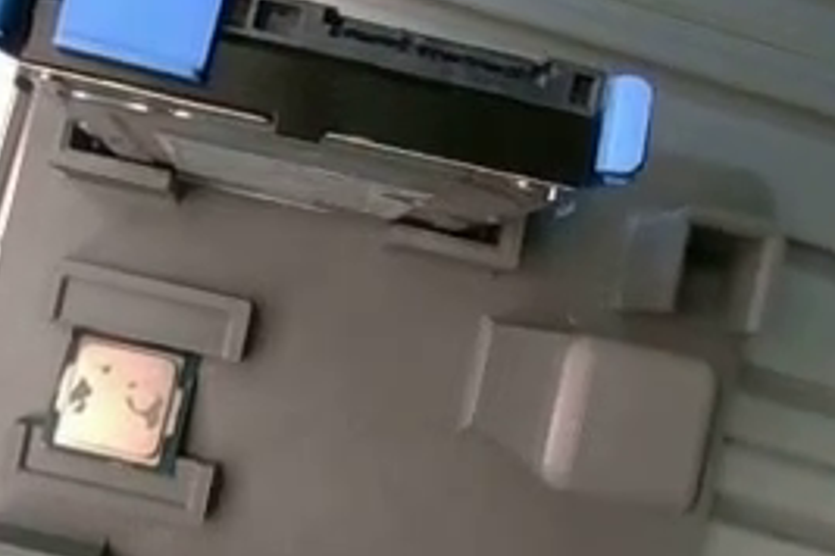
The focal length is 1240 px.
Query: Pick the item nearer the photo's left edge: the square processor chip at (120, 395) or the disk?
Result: the square processor chip
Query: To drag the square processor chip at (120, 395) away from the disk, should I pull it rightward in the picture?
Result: no
